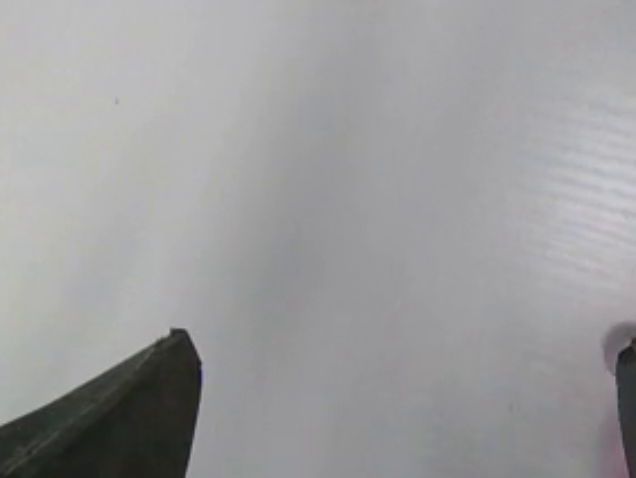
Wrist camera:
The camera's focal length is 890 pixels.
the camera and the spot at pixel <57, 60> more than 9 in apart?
yep
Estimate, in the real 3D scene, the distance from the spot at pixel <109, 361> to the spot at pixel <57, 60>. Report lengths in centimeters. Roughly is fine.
13 cm
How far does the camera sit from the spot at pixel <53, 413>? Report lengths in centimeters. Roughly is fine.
11 cm
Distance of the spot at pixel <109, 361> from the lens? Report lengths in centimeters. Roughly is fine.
33 cm
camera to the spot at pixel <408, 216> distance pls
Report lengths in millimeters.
313 mm
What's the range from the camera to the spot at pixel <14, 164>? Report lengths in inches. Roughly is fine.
15 in
